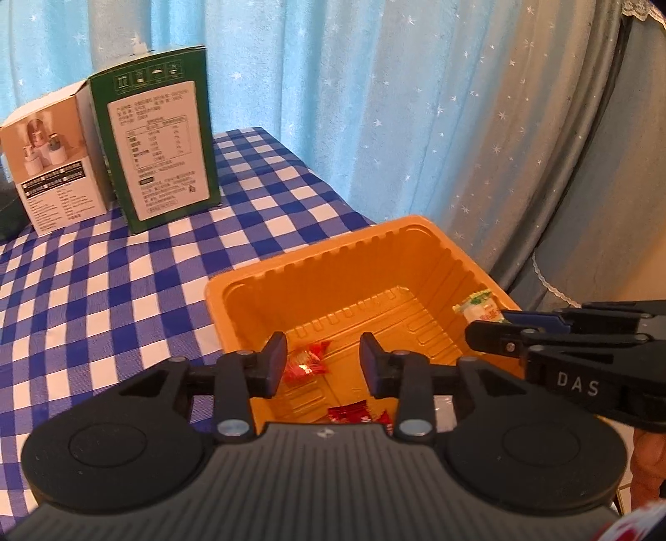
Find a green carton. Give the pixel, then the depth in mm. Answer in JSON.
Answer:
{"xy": [162, 141], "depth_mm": 286}

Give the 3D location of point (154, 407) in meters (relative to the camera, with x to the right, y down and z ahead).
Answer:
(-0.041, 0.035, 0.061)

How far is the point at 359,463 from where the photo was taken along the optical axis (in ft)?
0.163

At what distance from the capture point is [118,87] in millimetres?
217

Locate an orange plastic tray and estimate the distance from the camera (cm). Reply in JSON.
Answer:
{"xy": [316, 271], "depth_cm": 25.0}

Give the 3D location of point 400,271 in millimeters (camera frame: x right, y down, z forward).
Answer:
(75, 8, 304)

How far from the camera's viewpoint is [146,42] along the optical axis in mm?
381

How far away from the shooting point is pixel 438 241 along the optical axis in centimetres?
27.4

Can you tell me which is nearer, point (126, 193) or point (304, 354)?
point (304, 354)

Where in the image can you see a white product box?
[50, 166]

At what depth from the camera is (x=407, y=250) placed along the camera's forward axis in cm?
29.3

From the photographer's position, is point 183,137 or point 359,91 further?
point 359,91

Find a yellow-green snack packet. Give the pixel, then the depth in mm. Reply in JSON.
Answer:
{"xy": [478, 308], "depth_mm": 185}

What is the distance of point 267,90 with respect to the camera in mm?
557

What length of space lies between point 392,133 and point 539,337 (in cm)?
68.1

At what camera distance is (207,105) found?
290 millimetres

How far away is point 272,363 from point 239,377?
0.067 ft

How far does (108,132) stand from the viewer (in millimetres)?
242

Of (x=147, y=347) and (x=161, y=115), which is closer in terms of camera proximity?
(x=147, y=347)

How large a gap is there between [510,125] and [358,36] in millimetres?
569

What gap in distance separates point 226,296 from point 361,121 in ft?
1.999
